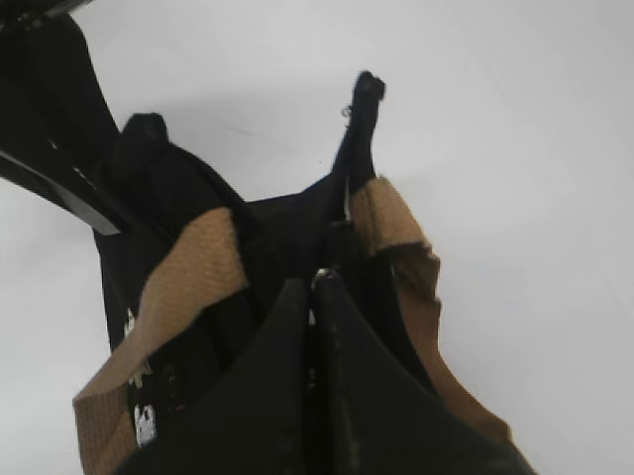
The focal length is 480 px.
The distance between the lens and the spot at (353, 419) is 0.066 metres.
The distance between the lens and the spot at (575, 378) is 0.343 metres.
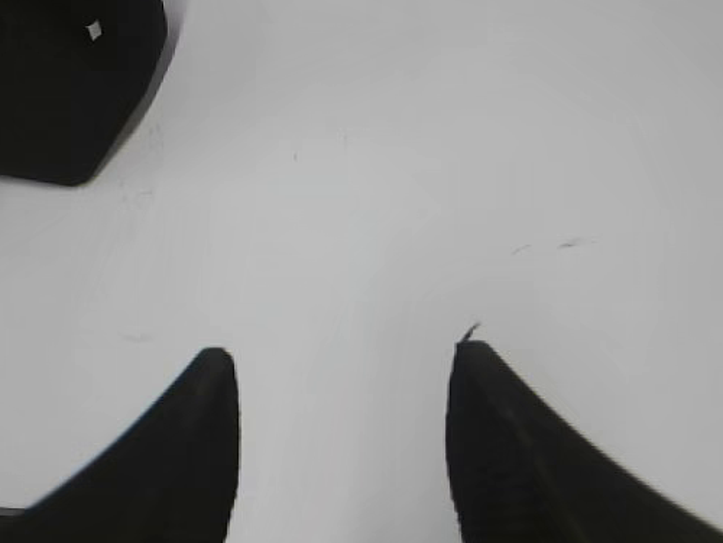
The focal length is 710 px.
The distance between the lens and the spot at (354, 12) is 0.501 metres.
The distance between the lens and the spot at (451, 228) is 0.401 metres.
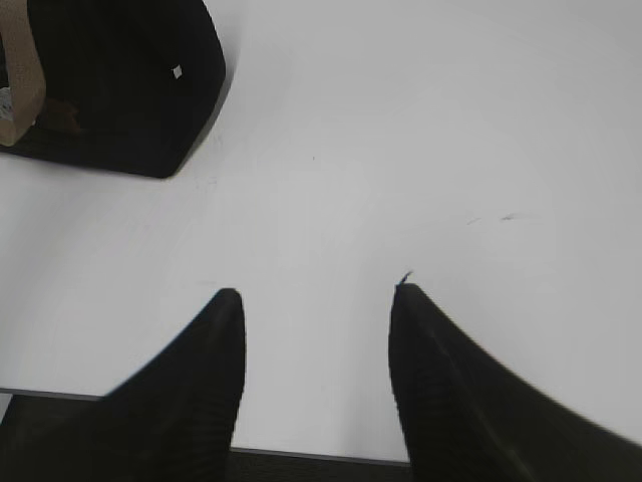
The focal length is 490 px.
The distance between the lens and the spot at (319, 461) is 0.303 metres.
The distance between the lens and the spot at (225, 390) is 0.098 metres.
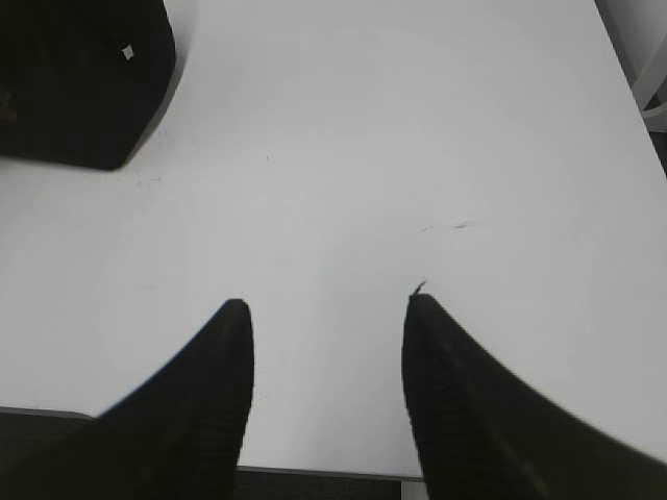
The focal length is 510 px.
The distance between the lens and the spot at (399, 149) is 0.437 metres.
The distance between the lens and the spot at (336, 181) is 0.419 metres.
